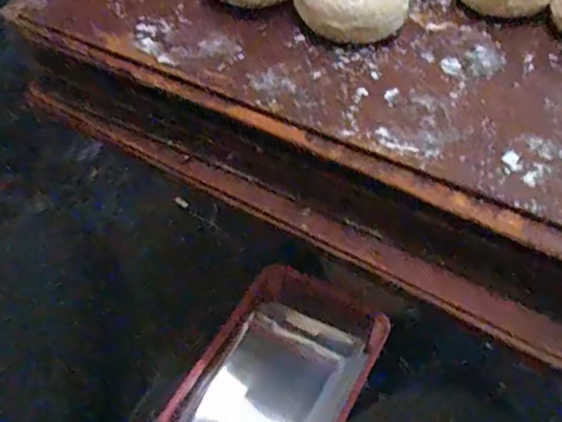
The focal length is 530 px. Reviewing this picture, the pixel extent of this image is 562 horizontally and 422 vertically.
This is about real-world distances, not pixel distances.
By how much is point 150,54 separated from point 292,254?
0.361 m

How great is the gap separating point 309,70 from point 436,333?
0.429 metres

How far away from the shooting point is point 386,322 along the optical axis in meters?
0.692

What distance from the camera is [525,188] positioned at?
1.091 feet

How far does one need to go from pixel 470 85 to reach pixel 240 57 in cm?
17.6

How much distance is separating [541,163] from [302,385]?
18.75 inches

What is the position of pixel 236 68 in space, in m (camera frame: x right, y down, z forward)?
(-0.033, -0.107, 0.409)

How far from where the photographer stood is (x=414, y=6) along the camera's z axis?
45.2cm

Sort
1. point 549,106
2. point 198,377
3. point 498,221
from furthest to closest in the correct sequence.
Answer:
point 198,377
point 549,106
point 498,221

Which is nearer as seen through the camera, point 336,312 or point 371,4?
point 371,4

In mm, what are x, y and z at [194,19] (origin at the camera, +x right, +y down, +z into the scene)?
(-68, -154, 443)

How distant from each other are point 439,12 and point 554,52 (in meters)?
0.100

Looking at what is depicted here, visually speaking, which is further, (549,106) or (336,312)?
(336,312)

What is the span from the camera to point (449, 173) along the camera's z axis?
1.122ft

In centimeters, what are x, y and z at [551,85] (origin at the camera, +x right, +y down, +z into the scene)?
(20.5, -9.5, 38.9)

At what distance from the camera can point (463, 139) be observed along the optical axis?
1.175ft

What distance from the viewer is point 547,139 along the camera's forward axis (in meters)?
0.357

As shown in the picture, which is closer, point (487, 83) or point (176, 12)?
point (487, 83)

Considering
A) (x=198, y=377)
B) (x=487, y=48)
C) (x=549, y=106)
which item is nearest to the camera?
(x=549, y=106)

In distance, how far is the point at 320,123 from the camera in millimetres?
373

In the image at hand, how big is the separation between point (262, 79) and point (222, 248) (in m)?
0.364

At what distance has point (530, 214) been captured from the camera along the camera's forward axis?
1.054 feet

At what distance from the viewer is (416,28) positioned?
17.10 inches
